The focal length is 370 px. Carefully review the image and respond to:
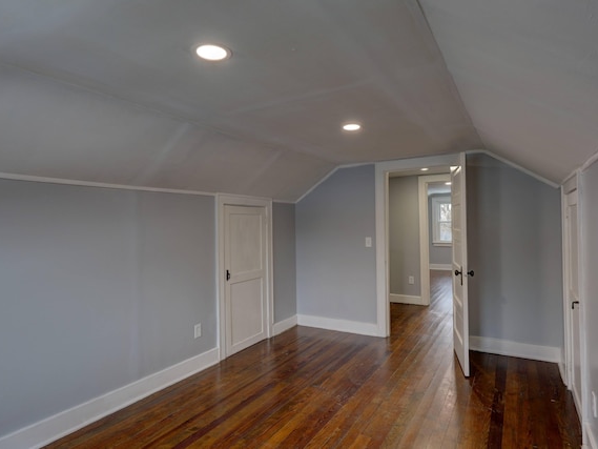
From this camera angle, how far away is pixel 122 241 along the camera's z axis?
9.41ft

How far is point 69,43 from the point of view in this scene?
1.44 meters

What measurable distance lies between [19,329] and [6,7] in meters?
1.88

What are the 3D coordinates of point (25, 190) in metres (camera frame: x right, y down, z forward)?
(-1.69, -0.21, 2.31)

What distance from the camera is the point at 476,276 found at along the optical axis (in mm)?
3829

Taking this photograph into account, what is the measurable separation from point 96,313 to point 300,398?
1669 millimetres

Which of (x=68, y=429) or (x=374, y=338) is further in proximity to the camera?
(x=374, y=338)

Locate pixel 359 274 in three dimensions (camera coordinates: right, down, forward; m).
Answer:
(0.75, 0.63, 4.54)

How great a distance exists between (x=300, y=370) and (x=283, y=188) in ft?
6.73

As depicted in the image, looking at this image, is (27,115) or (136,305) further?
(136,305)

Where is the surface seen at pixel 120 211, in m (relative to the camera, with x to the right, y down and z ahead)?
(-1.37, -0.10, 2.86)

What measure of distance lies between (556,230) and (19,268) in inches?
170

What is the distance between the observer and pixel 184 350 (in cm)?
339

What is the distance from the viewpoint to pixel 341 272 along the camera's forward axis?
4.67 m

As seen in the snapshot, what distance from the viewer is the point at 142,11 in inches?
48.4

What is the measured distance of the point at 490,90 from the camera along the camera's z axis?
161 centimetres

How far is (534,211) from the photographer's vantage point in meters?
3.56

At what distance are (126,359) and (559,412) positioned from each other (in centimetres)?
324

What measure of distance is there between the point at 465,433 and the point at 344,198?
112 inches

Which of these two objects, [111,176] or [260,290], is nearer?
[111,176]

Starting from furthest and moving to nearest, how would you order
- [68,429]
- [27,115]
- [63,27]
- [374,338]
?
[374,338]
[68,429]
[27,115]
[63,27]

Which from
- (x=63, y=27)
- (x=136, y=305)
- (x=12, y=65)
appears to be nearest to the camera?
(x=63, y=27)

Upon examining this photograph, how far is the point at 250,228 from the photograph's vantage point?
13.9ft
